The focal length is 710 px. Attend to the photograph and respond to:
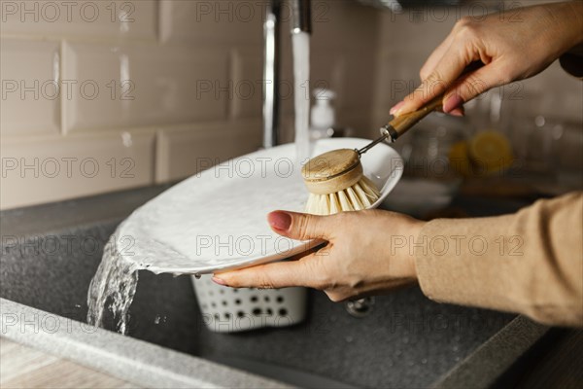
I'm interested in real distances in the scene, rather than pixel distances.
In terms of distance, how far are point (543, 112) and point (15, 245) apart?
116cm

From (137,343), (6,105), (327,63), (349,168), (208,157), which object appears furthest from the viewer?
(327,63)

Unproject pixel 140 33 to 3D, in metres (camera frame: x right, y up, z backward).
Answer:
(-0.20, 0.21, -0.92)

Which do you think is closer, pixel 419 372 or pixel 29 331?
pixel 29 331

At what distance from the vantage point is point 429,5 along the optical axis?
1.48 metres

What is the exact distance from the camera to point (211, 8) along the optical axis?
3.41 feet

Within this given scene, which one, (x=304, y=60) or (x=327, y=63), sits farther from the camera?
(x=327, y=63)

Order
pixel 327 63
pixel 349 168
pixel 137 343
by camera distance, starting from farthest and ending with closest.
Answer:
pixel 327 63 > pixel 349 168 > pixel 137 343

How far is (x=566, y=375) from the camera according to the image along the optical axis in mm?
519

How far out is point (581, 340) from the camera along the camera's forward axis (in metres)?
0.60

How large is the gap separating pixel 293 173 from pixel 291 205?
111 mm

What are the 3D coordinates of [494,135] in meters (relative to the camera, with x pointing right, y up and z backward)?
(0.39, 0.11, -1.36)

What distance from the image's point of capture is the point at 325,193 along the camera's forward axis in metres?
0.62

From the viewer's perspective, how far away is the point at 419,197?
3.61ft

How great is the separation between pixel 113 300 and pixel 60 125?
9.1 inches

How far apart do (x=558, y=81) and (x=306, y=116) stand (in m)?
0.84

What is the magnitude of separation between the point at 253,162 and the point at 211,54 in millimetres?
280

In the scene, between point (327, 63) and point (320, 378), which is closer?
point (320, 378)

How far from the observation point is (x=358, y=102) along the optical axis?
5.05 feet

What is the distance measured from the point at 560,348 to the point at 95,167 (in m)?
0.58

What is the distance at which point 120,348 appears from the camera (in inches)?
19.4

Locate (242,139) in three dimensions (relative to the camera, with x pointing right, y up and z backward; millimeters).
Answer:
(-79, 88, -1140)

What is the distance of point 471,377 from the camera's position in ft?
1.48
